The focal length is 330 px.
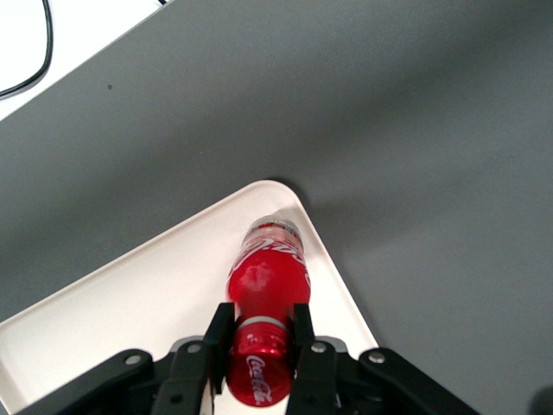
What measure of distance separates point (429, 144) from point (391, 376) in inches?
10.28

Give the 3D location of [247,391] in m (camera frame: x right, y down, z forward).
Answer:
(-0.012, 0.066, 0.119)

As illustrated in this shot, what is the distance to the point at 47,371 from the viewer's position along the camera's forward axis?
34.4 centimetres

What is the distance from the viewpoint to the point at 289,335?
129mm

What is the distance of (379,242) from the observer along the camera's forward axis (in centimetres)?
31.7

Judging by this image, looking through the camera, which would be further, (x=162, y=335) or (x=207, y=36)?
(x=162, y=335)

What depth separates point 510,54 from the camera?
0.295 meters

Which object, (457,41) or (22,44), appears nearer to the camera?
(457,41)

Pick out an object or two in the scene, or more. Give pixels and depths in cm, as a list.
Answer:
- coke bottle (263, 285): 16.0 cm
- cream-white tray (129, 303): 33.3 cm

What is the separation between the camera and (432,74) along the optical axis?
0.300 m

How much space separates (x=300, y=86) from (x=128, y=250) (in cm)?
23.0

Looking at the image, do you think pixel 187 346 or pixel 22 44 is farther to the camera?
pixel 22 44

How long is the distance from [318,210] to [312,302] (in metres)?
0.089

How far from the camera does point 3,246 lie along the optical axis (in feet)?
1.094

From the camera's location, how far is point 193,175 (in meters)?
0.319

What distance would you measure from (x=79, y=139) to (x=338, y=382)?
0.331 meters

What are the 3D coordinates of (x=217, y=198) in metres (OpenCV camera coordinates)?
(-0.061, -0.009, 0.320)

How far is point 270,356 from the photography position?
4.56 inches
